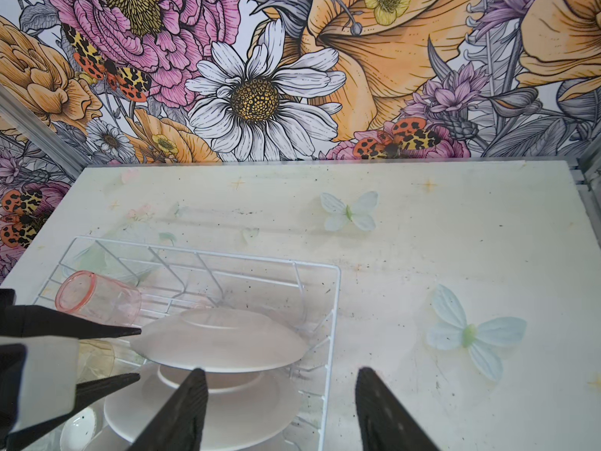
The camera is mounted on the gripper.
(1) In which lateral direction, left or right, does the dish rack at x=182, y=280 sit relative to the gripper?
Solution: Should be left.
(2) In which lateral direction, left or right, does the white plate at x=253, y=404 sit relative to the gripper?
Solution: Should be left.
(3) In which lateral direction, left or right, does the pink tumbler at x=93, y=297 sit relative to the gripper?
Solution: Should be left.
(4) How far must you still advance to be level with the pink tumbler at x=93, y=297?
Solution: I'd say 24.2 cm.
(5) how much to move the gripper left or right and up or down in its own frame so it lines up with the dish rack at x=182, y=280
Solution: The in-plane displacement from the gripper axis to the dish rack at x=182, y=280 amounts to 17.9 cm to the left and 19.8 cm down.
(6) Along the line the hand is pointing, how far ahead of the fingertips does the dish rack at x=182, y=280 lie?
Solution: About 33.4 cm along the axis.
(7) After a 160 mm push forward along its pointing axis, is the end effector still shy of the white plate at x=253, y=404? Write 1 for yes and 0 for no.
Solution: 0
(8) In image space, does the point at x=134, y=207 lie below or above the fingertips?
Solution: The point at x=134, y=207 appears above the fingertips in the image.
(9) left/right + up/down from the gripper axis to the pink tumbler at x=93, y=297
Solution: The gripper should go 27.3 cm to the left and 15.9 cm down.
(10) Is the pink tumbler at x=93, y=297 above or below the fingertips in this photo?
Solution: In the photo, the pink tumbler at x=93, y=297 is above the fingertips.
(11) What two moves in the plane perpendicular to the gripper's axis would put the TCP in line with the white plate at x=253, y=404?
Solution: To center the white plate at x=253, y=404 on the tool axis, the gripper moves 2.3 cm to the left and 14.9 cm down.
